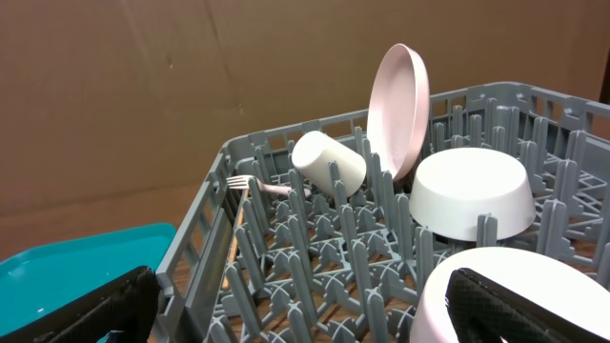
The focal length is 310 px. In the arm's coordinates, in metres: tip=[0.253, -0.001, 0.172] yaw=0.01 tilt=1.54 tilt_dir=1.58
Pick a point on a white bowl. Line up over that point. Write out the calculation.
White bowl: at (471, 184)
Going straight down, the gripper lands: below the picture
Offset right in the picture: about 0.140 m
Offset up in the picture: about 0.181 m
Picture right, in the arm's axes = (cos(yaw), sin(yaw)) = (cos(0.01), sin(0.01)) = (1.000, 0.010)
Picture up, in the arm's axes = (-sin(yaw), cos(yaw)) = (-0.010, 1.000)
Move = offset right * picture right + offset up * picture up = 0.140 * (1.000, 0.010) + 0.181 * (-0.010, 1.000) = (0.138, 0.182) m
Target = tip + move = (0.253, -0.001) + (0.138, 0.182) = (0.391, 0.181) m
Length of the move = sqrt(0.138^2 + 0.182^2) = 0.228 m
Lined up before the move (within 0.02 m)? 0.228 >= 0.02, so no
